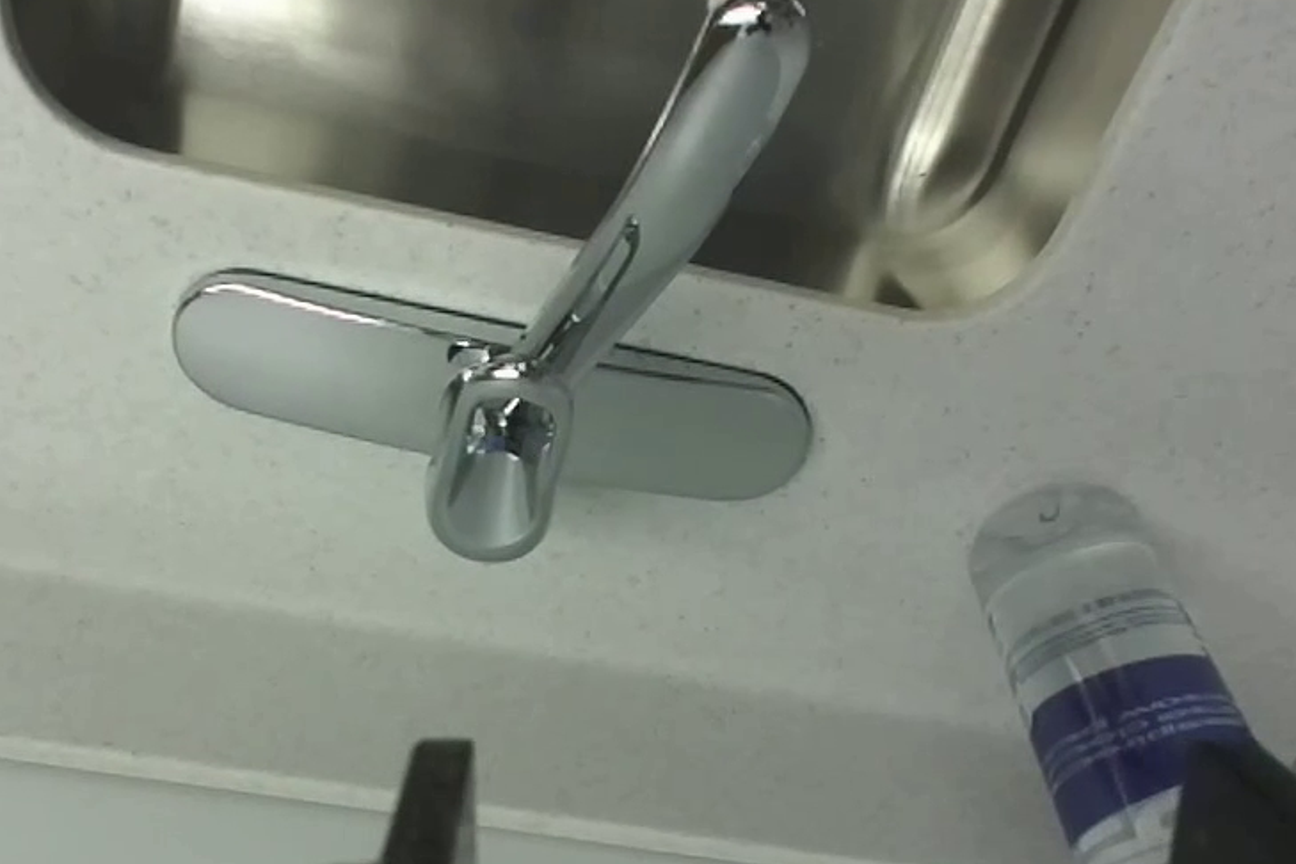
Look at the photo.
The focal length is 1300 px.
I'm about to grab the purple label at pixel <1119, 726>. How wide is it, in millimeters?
Close to 50 millimeters.

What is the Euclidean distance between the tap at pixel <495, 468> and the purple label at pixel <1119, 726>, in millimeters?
Somewhere around 249 millimeters.

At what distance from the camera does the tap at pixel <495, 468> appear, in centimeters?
Roughly 42.7 centimeters from the viewpoint.

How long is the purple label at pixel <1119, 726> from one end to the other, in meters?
Best guess, 0.071 meters.

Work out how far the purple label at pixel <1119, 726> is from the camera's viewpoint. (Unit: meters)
Looks like 0.480 meters.

